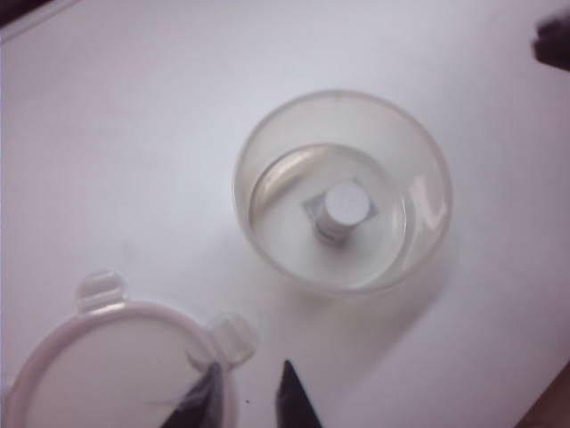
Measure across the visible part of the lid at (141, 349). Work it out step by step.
Physical size ≈ 16.0 cm
Edge pixels: (35, 349), (254, 349)
Apparent size = 254 − 35 = 219 px
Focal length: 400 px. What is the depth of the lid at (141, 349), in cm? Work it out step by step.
Depth = focal length × physical size / apparent size = 400 × 16.0 / 219 = 29.2 cm
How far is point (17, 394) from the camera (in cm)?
28.8
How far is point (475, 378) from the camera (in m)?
0.320
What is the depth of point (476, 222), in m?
0.359
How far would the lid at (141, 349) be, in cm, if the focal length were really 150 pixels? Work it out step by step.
Depth = focal length × physical size / apparent size = 150 × 16.0 / 219 = 11.0 cm
